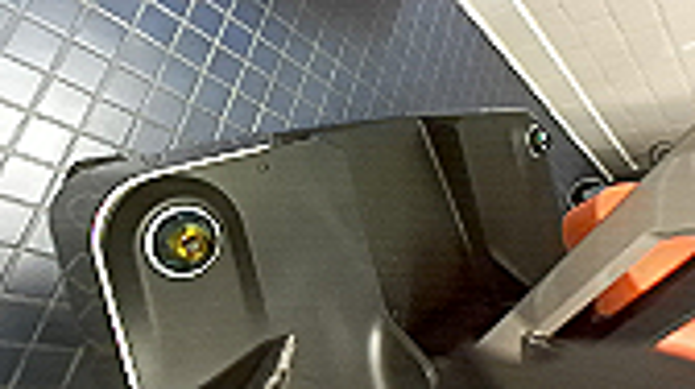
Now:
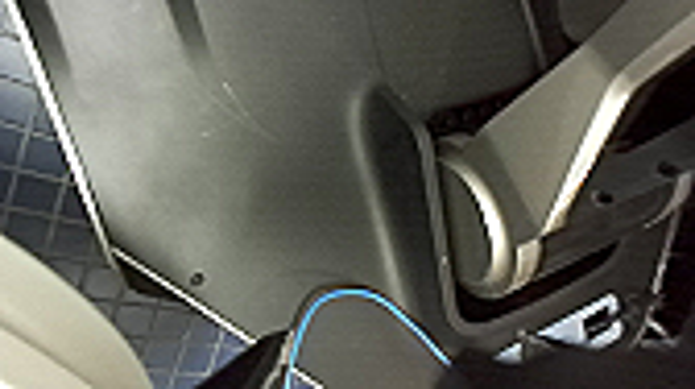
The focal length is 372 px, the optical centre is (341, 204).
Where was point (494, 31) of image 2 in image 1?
[445, 251]
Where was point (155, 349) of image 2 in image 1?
out of view
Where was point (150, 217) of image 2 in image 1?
out of view
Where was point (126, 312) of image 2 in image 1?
out of view
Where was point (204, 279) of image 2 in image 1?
out of view
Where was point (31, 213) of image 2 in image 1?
out of view
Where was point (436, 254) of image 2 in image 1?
out of view
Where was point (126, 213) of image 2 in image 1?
out of view
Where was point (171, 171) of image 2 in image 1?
out of view
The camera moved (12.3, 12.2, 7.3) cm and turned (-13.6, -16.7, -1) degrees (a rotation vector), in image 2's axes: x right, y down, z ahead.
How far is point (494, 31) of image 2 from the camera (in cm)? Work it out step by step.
Same point in image 1: (445, 251)
Lens distortion: small
With the camera's turn undone = (445, 251) rotated by (13.6, 16.7, 1) degrees = (576, 165)
Disparity in y = 165 - 31 = 134 px
Pixels from centre = 165 - 204 = -39 px
Depth = (focal length * move down - pixels from centre * move ahead) / disparity = (372 * 12.2 - (-39) * 7.3) / 134 = (4538.4 - (-284.7)) / 134 = 4823.1 / 134 = 36.0 cm
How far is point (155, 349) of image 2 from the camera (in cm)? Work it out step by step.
Same point in image 1: out of view, so can't triangulate
Depth ≈ 56.9 cm
